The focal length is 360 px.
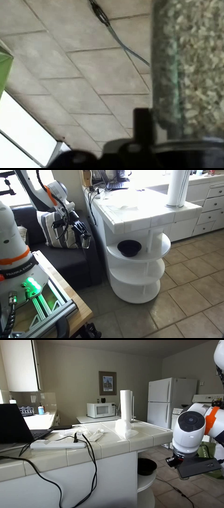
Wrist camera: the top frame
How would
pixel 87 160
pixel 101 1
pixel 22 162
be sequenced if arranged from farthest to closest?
pixel 22 162 → pixel 101 1 → pixel 87 160

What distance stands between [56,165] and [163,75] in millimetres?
58

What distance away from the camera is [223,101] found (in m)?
0.133

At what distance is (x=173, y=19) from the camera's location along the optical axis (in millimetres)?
149

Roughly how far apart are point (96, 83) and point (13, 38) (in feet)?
1.451

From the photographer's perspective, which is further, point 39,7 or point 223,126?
point 39,7

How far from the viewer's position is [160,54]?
0.150 m

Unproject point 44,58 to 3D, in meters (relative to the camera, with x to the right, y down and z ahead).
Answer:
(-0.318, -0.124, 1.736)

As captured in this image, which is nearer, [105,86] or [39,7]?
[39,7]

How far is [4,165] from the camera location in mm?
2096

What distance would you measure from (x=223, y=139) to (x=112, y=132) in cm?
205.2

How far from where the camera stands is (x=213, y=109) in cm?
13.2

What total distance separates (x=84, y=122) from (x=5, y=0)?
923 mm

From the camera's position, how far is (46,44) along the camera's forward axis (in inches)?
64.68

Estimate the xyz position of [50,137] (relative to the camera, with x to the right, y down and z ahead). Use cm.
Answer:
(-41.3, 36.2, 243.5)

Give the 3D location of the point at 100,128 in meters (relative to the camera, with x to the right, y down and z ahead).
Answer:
(-0.066, 0.266, 2.151)

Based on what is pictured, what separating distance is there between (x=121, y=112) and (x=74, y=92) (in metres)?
0.272

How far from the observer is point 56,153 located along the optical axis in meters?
2.466

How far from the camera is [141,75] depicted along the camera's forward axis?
158.6 cm

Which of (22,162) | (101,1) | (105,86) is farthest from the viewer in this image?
(22,162)

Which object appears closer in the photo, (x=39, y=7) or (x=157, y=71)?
(x=157, y=71)

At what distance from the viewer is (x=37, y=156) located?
231.8 centimetres
